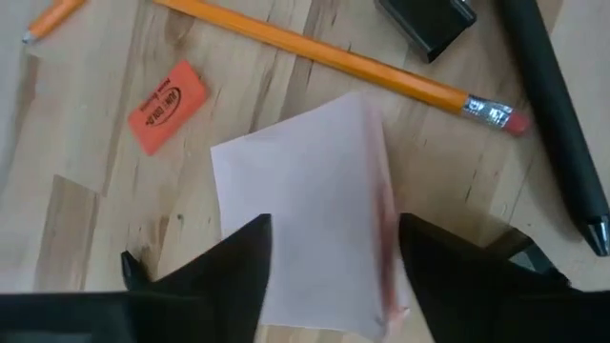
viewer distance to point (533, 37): 9.7 centimeters
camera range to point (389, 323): 11.2 centimeters
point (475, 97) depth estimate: 10.5 centimeters
